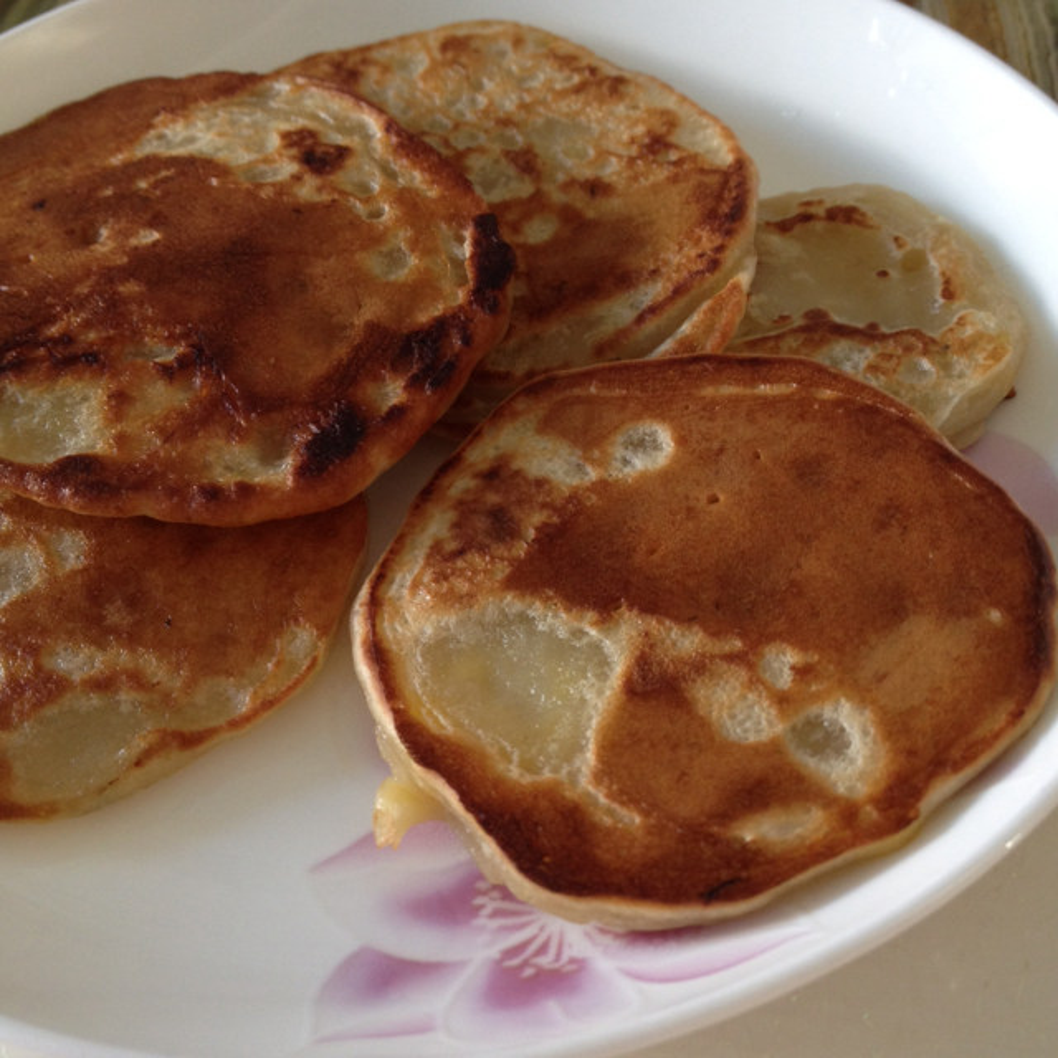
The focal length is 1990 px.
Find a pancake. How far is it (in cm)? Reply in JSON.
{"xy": [574, 190], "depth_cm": 33.8}
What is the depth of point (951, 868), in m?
0.250
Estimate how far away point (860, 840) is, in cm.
25.6
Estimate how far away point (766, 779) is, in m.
0.262
